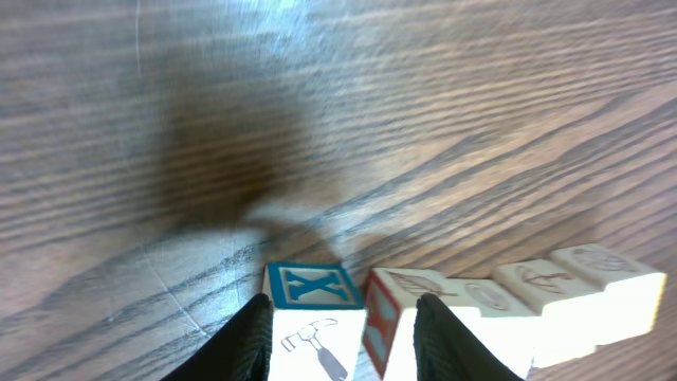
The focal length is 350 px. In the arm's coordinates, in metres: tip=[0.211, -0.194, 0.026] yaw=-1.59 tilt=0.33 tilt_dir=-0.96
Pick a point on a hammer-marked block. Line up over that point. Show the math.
Hammer-marked block: at (561, 296)
Spot straight below the gripper: (325, 288)
Gap right in the picture ≈ 0.093 m
Gap up in the picture ≈ -0.016 m
Picture right, in the arm's axes = (cos(yaw), sin(yaw)) = (cos(-1.59), sin(-1.59)) = (-0.019, -1.000)
Picture up, in the arm's axes = (-sin(yaw), cos(yaw)) = (1.000, -0.019)
Move = gap right × picture right + gap up × picture up = 0.093 × (-0.019, -1.000) + (-0.016) × (1.000, -0.019) = (-0.018, -0.093) m
Goal = tip + move = (0.211, -0.194) + (-0.018, -0.093) = (0.193, -0.287) m
Distance to move = √((-0.018)² + (-0.093)²) = 0.095 m
Lined up before moving (within 0.02 m)? 0.095 ≥ 0.02, so no
